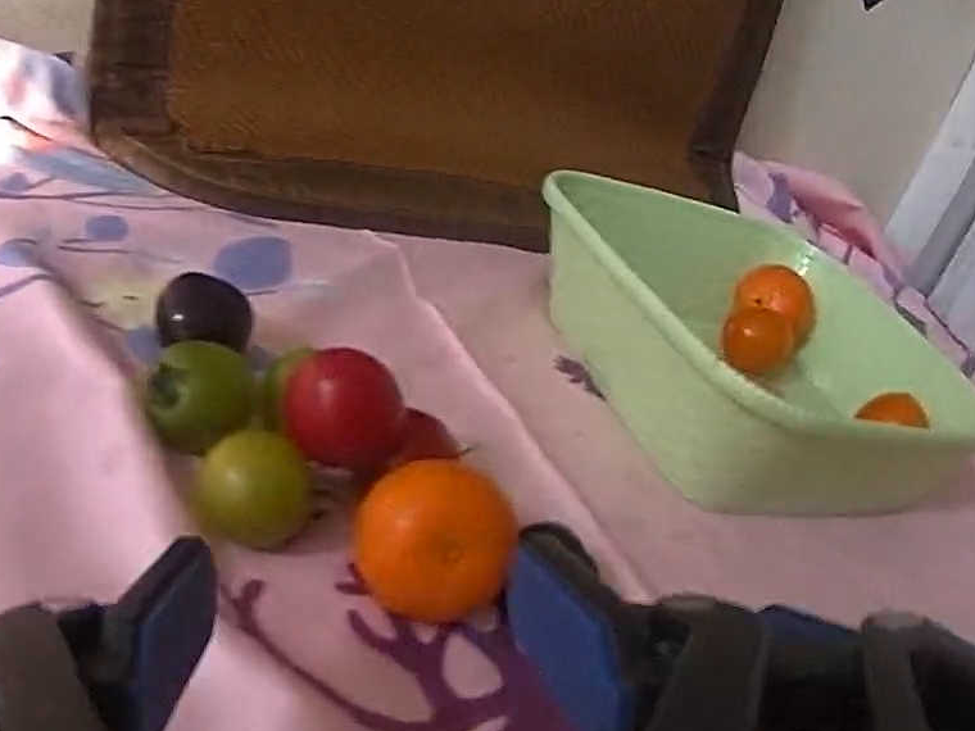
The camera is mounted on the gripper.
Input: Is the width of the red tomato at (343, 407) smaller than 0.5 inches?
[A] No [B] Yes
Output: A
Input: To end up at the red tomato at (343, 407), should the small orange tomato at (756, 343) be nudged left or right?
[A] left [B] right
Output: A
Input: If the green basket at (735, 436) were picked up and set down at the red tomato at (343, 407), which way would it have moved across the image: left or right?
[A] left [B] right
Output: A
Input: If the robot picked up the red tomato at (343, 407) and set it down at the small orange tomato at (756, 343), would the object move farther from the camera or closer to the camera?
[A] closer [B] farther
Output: B
